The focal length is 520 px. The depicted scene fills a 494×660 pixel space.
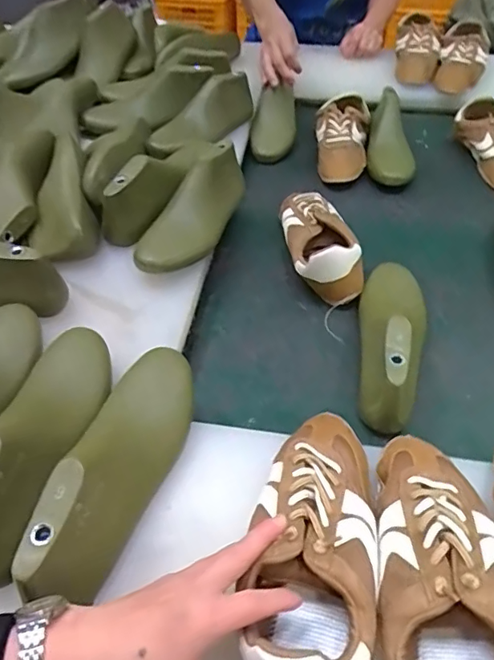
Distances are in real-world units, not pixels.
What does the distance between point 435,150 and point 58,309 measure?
30.66 inches

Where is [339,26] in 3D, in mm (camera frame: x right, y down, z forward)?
(253, -830, 1411)

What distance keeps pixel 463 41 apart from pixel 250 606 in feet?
4.031

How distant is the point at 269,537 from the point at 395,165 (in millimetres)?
730

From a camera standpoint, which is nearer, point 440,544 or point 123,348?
point 440,544

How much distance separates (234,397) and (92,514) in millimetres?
238

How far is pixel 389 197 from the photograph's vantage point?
0.901m

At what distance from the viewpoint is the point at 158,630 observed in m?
0.320

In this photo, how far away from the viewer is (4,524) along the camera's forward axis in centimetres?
39.0

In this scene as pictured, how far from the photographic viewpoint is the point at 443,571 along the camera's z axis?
1.218 ft

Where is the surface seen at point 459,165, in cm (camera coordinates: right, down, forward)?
(39.8, -30.8, 96.4)

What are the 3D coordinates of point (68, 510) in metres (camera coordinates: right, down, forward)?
(-0.131, 0.132, 0.378)

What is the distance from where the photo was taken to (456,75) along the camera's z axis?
1.103m

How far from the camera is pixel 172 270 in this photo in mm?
670

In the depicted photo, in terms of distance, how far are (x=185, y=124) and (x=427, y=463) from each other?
692 millimetres

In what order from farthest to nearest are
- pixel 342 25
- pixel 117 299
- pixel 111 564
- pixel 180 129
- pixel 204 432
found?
pixel 342 25 → pixel 180 129 → pixel 117 299 → pixel 204 432 → pixel 111 564

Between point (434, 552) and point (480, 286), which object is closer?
point (434, 552)

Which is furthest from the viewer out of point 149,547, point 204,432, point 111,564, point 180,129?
point 180,129

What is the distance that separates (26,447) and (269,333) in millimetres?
350

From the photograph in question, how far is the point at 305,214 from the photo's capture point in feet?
2.534

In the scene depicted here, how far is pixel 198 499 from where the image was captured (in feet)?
1.587

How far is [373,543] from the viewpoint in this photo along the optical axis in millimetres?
413

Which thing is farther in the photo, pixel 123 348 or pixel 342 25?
pixel 342 25
